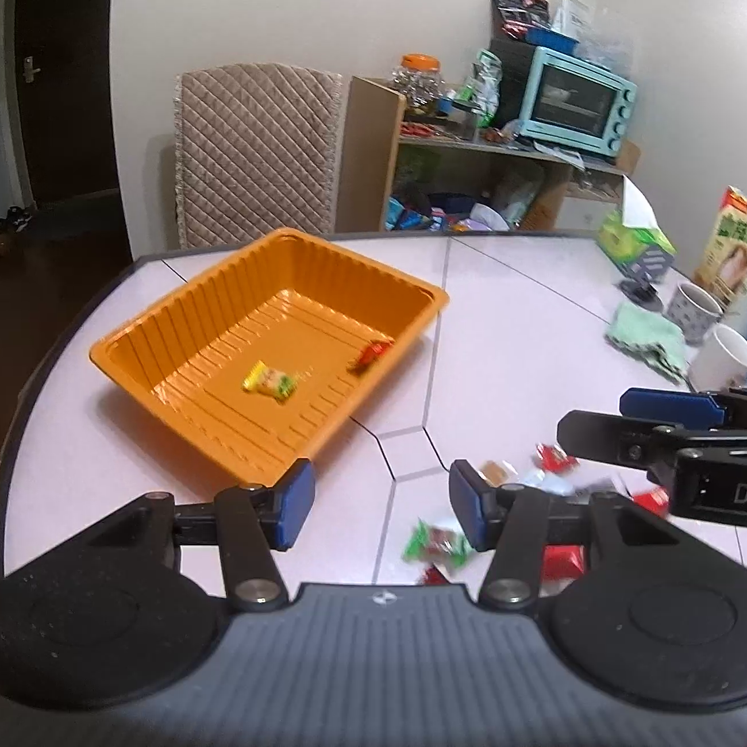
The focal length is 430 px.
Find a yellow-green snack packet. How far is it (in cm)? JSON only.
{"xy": [270, 382], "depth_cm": 37.6}
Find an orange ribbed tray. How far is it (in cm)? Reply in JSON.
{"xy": [177, 311], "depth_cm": 36.7}
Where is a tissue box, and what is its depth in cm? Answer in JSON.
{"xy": [634, 242], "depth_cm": 65.2}
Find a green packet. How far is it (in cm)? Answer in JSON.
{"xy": [435, 543], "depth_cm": 28.5}
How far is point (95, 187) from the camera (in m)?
2.190
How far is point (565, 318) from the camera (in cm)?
54.8
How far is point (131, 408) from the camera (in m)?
0.348
